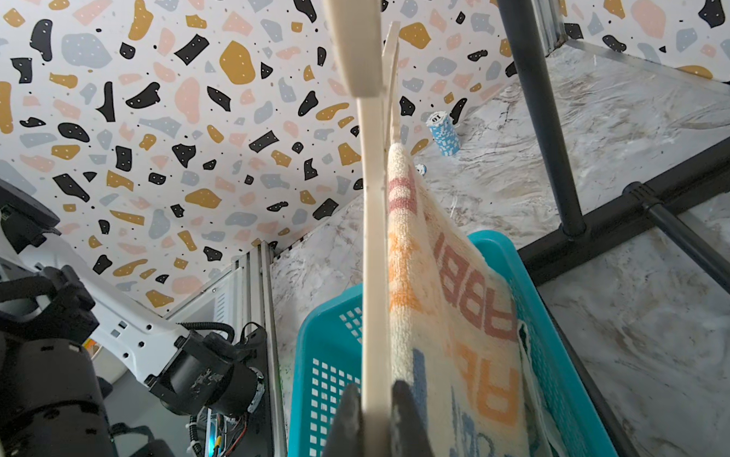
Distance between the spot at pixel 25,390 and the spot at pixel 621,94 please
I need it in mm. 698 mm.
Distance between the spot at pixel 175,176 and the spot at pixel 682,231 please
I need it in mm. 746 mm.
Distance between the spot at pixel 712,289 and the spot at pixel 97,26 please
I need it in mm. 822 mm.
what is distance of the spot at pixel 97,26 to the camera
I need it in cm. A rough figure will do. 53 cm.
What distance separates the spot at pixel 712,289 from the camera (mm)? 343 mm.
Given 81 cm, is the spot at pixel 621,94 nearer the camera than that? Yes.
